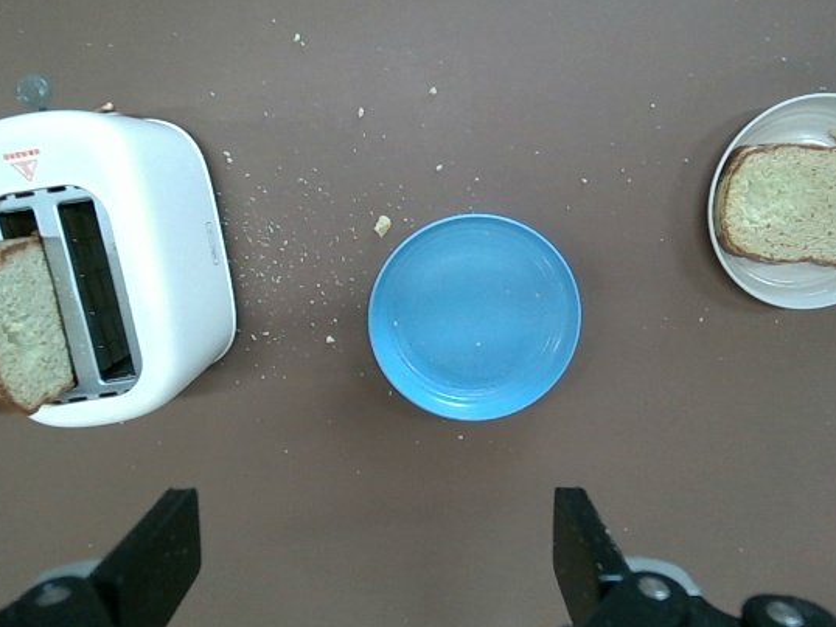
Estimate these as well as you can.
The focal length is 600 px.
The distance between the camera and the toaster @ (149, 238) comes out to 41.3 centimeters.
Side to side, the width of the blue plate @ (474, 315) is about 20.0 centimeters.
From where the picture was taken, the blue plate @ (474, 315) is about 57.8 centimeters away.
